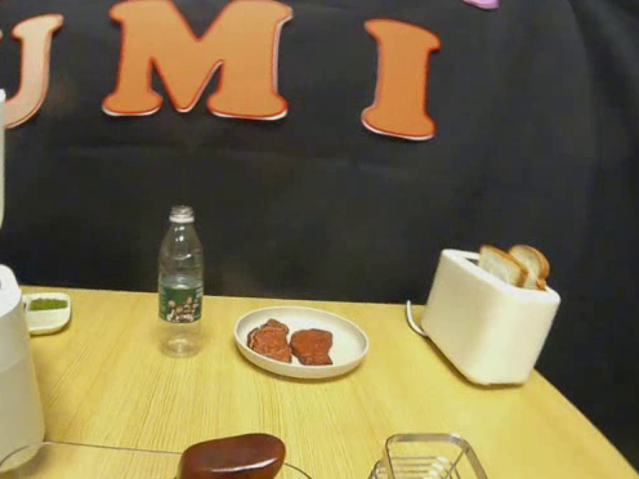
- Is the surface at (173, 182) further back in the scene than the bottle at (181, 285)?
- yep
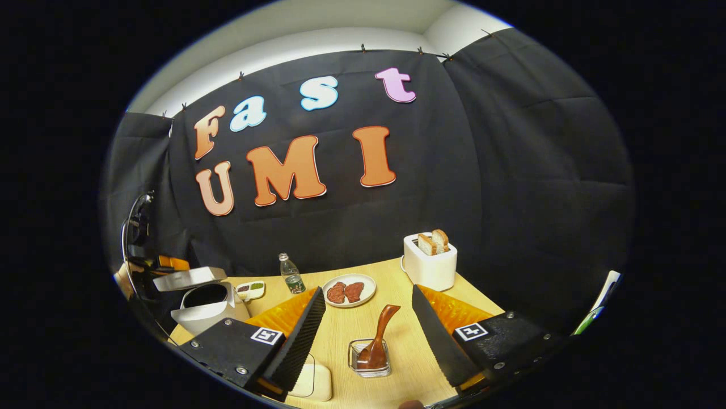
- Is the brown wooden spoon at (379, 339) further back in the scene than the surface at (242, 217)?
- nope
